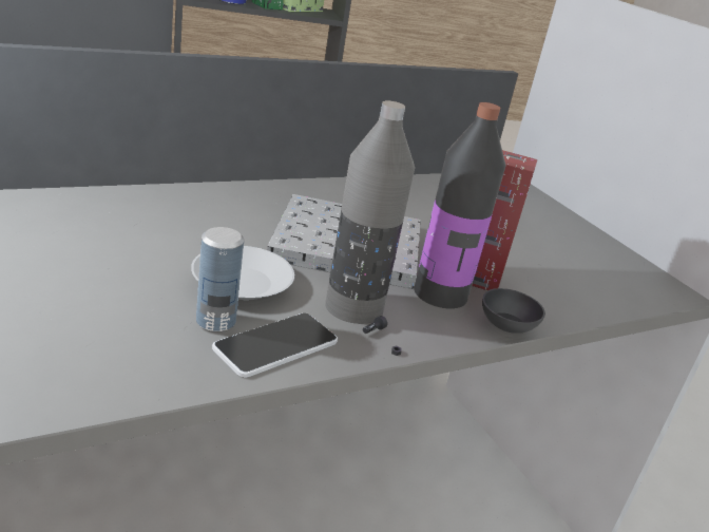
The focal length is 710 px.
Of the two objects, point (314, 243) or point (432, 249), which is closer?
point (432, 249)

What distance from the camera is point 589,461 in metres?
1.577

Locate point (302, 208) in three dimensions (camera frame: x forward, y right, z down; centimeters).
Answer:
(126.4, -9.3, -10.3)

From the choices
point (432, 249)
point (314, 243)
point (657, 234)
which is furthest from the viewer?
point (657, 234)

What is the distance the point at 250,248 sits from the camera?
3.652 feet

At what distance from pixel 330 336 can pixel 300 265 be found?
0.200 m

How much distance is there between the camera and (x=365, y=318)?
1.017 meters

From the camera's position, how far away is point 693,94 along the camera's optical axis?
49.77 inches

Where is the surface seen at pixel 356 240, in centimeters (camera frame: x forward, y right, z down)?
(95.8, 0.2, -3.5)

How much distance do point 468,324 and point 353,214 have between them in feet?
0.864

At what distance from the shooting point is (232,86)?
138.0 centimetres

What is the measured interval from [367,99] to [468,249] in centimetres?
60.7

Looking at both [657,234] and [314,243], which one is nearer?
[314,243]

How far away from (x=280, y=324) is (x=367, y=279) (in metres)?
0.136

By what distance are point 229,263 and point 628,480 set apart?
3.439ft

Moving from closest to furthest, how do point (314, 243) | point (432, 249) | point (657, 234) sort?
point (432, 249), point (314, 243), point (657, 234)

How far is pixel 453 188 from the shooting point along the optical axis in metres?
1.010

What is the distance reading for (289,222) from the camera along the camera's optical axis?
120.8cm

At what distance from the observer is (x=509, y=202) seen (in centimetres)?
109.2

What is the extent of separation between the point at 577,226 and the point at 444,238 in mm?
549

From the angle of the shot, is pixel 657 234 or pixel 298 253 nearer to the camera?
pixel 298 253

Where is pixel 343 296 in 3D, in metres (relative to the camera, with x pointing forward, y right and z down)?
(1.003, -0.016, 0.043)

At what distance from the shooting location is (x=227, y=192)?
1333mm
